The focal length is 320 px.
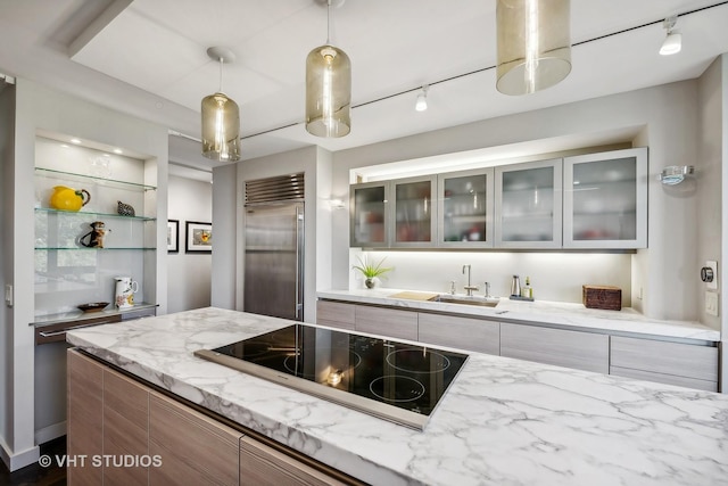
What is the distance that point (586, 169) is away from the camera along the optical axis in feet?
7.95

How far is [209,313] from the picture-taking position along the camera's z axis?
206cm

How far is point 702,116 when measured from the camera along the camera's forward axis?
201 cm

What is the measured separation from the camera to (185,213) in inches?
207

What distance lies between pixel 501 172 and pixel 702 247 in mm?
1364

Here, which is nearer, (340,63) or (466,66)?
(340,63)

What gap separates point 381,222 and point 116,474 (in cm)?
265

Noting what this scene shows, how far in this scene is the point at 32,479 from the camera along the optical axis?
78.3 inches

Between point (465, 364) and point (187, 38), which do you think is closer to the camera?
point (465, 364)

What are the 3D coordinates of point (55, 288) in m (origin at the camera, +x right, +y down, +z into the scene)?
(-2.34, 0.34, 2.39)

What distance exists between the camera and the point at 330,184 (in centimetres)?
364

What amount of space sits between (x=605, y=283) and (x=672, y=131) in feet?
3.99

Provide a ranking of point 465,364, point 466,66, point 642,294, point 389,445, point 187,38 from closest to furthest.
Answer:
point 389,445 → point 465,364 → point 187,38 → point 466,66 → point 642,294

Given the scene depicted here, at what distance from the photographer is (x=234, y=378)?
3.57ft

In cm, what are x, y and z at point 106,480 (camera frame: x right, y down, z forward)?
(-114, 105, 139)

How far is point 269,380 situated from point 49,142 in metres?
2.74

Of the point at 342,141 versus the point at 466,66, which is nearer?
the point at 466,66

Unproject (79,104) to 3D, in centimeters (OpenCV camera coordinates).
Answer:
(-216, -105, 239)

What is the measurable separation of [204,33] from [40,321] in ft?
7.44

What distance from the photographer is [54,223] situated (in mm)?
2369

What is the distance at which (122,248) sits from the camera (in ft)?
9.00

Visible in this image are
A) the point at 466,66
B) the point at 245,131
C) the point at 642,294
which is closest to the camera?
the point at 466,66

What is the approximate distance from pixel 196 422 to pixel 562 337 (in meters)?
2.22
